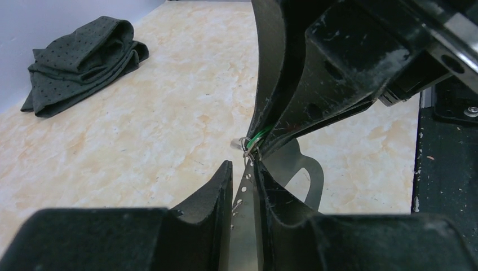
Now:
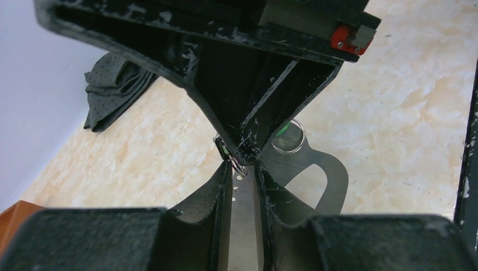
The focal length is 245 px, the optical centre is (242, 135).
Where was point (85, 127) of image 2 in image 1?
[23, 109]
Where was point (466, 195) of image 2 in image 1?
[417, 210]
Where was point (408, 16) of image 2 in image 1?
hidden
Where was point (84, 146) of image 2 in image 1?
[18, 131]
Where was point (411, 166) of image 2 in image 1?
[377, 185]
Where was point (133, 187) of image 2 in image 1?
[90, 183]
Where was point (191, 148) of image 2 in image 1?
[168, 149]
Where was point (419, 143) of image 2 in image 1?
[382, 168]
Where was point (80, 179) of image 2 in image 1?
[10, 168]
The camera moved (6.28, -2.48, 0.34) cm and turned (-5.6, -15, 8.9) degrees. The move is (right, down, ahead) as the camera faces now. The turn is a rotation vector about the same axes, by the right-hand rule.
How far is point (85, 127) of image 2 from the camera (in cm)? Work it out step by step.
In image 1: (23, 109)
Lens distortion: small
With the camera's turn undone = (23, 109) rotated by (5.6, 15, -8.9) degrees = (114, 115)
Parallax in x = 114 - 85 = 29 px
Pixels from centre = 114 - 242 = -128 px
Depth = (focal length × move right - pixels from centre × move ahead) / parallax = (245 × 6.28 - (-128) × 0.34) / 29 = (1538.6 - (-43.52)) / 29 = 1582.12 / 29 = 54.6 cm
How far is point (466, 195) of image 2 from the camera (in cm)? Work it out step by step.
In image 1: (417, 210)
Lens distortion: small
With the camera's turn undone = (417, 210) rotated by (5.6, 15, -8.9) degrees = (544, 161)
Parallax in x = 544 - 466 = 78 px
Pixels from centre = 544 - 242 = 302 px
Depth = (focal length × move right - pixels from centre × move ahead) / parallax = (245 × 6.28 - 302 × 0.34) / 78 = (1538.6 - 102.68) / 78 = 1435.92 / 78 = 18.4 cm
